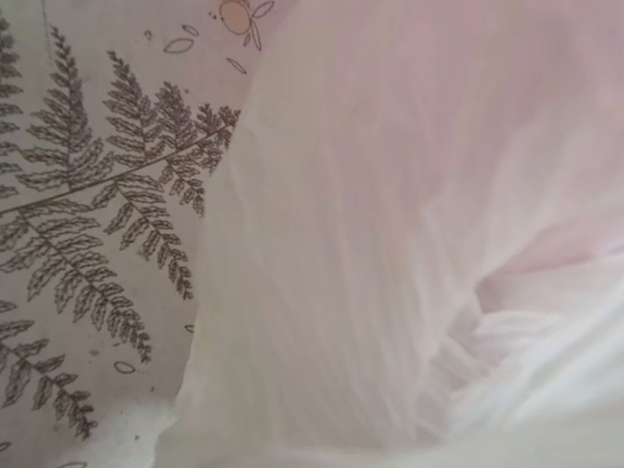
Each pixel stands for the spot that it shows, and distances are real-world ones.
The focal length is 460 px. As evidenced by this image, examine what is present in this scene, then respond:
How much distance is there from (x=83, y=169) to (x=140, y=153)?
0.047ft

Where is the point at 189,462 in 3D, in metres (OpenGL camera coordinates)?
(-0.030, -0.052, -0.113)

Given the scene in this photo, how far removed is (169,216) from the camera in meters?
0.123

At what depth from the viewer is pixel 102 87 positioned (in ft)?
0.376

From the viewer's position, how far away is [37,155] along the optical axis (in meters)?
0.105

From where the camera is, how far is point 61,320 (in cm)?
10.7

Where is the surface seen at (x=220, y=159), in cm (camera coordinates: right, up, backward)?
(-2.7, 2.0, -13.4)

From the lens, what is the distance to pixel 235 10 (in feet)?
0.456

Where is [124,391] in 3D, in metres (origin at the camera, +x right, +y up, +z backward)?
(-0.046, -0.036, -0.115)

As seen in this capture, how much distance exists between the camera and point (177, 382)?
0.403 ft

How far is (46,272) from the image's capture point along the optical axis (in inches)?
4.15

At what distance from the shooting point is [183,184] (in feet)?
0.414

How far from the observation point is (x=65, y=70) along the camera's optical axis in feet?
0.359
